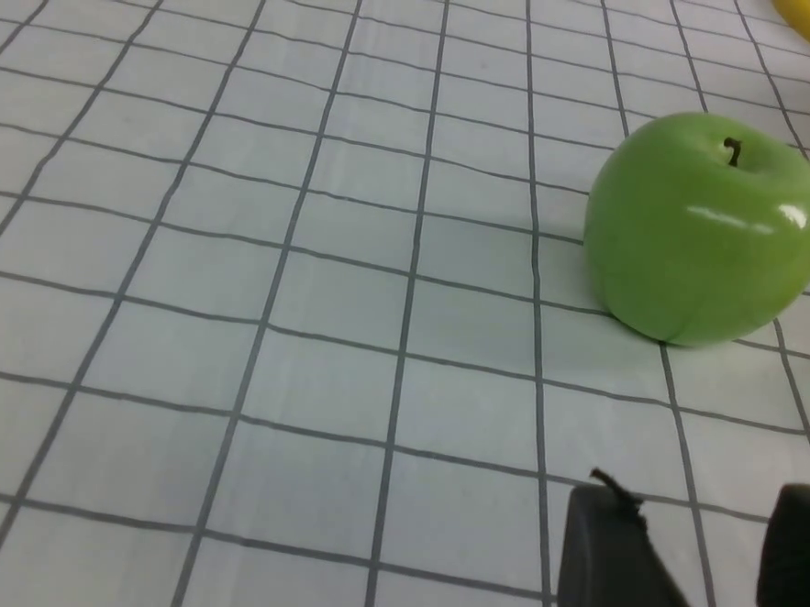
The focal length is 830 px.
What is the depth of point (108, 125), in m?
0.333
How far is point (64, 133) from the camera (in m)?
0.325
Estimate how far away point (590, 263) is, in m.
0.298
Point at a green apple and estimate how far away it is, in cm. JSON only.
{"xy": [707, 204], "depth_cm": 26.0}
